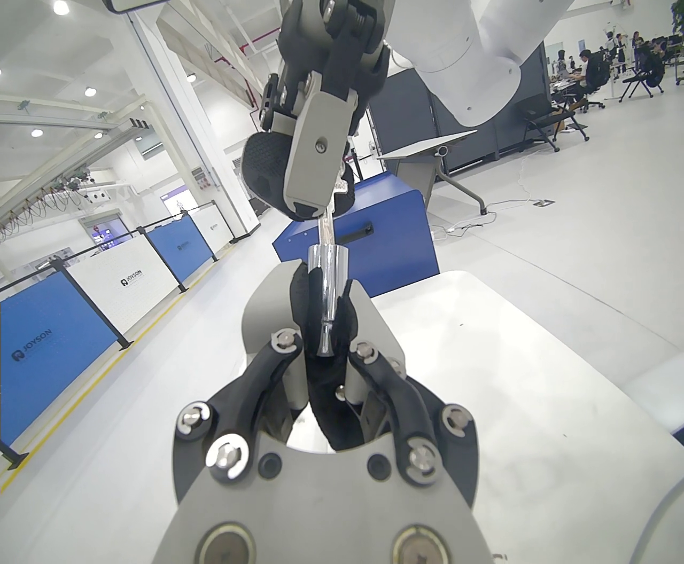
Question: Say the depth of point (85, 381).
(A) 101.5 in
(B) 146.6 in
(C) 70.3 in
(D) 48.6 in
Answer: (A) 101.5 in

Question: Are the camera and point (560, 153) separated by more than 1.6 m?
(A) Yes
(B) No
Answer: (A) Yes

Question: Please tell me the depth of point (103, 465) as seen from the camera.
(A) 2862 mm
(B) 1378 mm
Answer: (B) 1378 mm

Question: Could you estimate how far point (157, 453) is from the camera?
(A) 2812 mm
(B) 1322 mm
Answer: (B) 1322 mm

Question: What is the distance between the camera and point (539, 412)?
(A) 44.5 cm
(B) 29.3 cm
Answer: (B) 29.3 cm

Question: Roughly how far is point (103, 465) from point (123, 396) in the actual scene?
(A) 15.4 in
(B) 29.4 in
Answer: (B) 29.4 in

